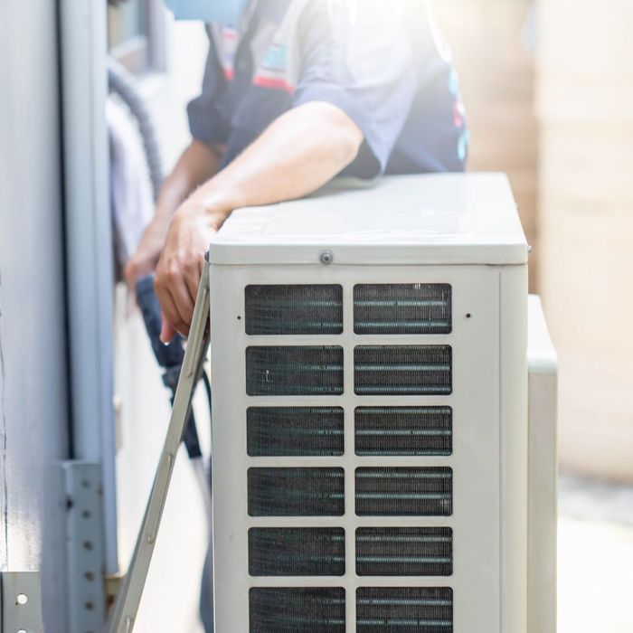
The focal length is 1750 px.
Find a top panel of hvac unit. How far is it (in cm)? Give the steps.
Position in the image: (382, 225)
Opposite edges: (213, 239), (517, 214)
Size in pixels = sqrt((517 - 213)**2 + (239 - 214)**2) = 305 px
Real size ~ 31.0 cm
Distance from the camera = focal length * real size / size in pixels = 1750 * 31.0 / 305 = 177.9 cm
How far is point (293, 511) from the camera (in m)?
1.736
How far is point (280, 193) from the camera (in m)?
1.940
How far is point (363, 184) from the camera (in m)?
2.075
